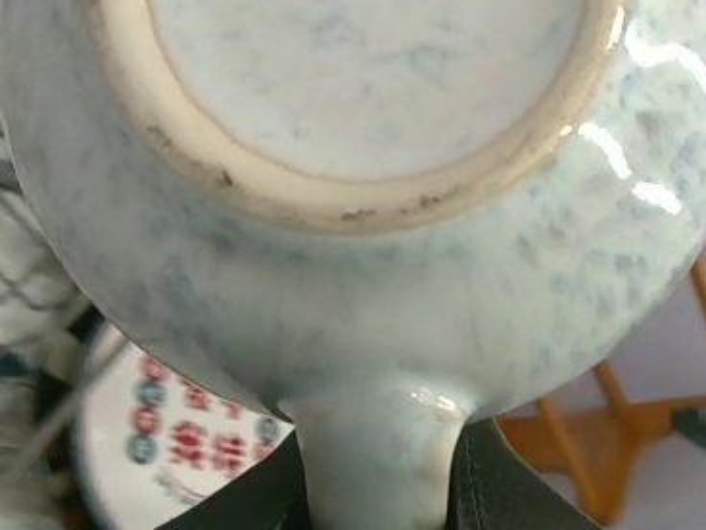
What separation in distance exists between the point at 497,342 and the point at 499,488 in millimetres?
18

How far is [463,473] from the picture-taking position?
94mm

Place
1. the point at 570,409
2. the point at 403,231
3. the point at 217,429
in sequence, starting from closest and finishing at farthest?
the point at 403,231, the point at 217,429, the point at 570,409

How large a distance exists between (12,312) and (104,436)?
8.5cm

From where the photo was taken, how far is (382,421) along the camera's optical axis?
0.09m

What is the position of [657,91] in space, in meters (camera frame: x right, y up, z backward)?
(0.038, 0.022, -0.092)

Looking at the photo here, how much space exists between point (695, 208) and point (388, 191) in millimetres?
43

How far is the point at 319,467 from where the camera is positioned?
0.09 meters

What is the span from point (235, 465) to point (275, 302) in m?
0.42

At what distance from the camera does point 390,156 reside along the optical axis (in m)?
0.09

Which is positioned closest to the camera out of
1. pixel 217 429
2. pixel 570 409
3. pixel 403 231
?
pixel 403 231

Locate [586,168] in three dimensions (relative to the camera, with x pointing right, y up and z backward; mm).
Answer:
(28, 12, -88)

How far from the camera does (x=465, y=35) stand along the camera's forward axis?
0.290 ft

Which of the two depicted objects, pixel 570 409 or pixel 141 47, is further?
pixel 570 409

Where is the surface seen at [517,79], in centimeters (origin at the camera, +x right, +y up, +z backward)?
(1.9, 2.1, -8.7)

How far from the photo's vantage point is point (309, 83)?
8.9 cm

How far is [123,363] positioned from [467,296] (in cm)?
39.0

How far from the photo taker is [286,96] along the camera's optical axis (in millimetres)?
89

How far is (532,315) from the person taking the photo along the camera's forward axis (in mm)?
90

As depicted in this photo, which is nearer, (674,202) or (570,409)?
(674,202)

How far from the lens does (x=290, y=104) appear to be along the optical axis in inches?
3.50

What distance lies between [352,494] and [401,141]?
4.2 centimetres
